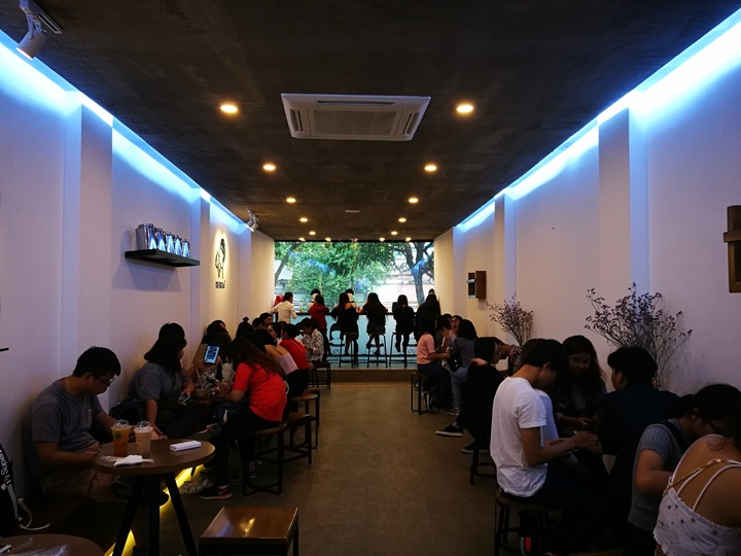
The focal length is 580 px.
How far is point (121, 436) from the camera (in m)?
2.732
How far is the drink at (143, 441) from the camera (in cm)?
293.3
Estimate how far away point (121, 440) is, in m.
2.732
